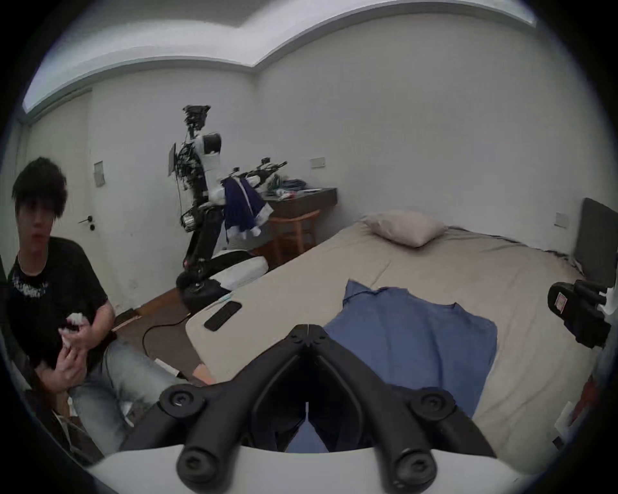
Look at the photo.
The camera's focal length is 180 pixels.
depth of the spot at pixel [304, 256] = 953mm
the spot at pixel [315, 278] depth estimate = 740mm
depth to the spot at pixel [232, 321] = 542mm
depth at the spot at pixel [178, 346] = 957mm
